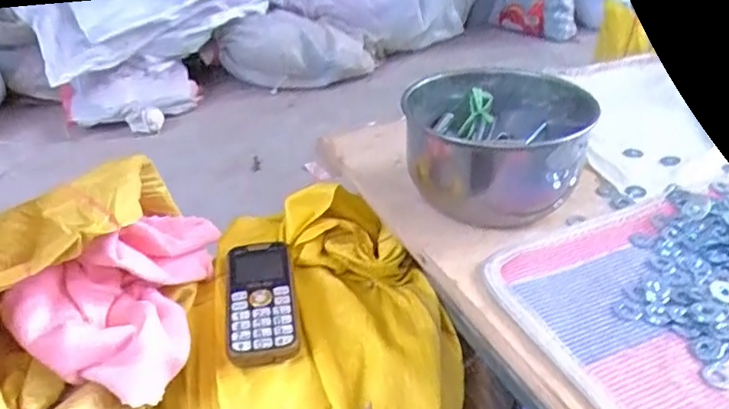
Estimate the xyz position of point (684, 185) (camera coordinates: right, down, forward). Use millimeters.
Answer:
(311, -19, 585)

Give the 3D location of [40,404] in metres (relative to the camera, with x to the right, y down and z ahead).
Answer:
(-0.230, 0.142, 0.426)

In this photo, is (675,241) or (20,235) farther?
(675,241)

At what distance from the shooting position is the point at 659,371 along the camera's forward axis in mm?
384

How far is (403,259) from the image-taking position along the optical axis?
588mm

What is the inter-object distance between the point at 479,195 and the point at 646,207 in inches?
6.22

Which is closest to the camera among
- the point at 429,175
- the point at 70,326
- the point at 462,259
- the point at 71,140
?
the point at 70,326

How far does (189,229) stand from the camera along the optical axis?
1.813 feet

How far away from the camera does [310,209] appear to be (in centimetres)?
60.5

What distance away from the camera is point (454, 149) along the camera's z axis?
0.544 meters

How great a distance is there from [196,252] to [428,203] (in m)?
0.221

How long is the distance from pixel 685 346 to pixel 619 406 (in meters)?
0.080

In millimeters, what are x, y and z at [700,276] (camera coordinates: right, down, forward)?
(258, 55, 462)

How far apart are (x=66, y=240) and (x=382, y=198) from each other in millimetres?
303

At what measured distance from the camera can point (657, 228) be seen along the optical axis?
0.517m

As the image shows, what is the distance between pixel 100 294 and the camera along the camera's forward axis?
1.590 feet

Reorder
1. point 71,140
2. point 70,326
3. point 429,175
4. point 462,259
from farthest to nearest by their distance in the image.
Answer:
point 71,140 > point 429,175 > point 462,259 > point 70,326

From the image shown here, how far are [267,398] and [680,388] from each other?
28.9 centimetres

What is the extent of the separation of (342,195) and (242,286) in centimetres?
14.1

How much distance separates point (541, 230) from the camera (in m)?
0.519

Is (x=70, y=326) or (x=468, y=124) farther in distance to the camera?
(x=468, y=124)

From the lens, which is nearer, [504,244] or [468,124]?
[504,244]

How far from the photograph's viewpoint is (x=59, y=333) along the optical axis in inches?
17.03
